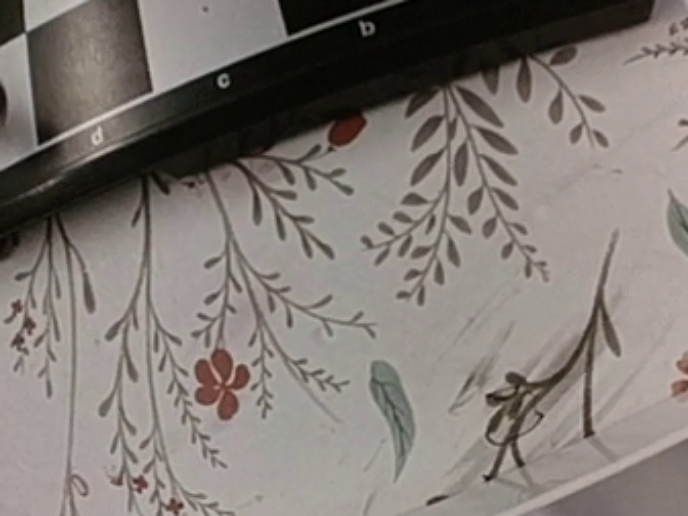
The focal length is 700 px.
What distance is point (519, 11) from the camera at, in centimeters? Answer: About 13.2 centimeters
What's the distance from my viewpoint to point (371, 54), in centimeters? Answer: About 13.7 centimeters
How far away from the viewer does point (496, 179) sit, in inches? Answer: About 5.7 inches
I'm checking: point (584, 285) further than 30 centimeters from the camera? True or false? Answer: False
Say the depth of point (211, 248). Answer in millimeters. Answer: About 156 millimeters
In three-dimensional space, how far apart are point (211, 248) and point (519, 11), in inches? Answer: About 3.3 inches
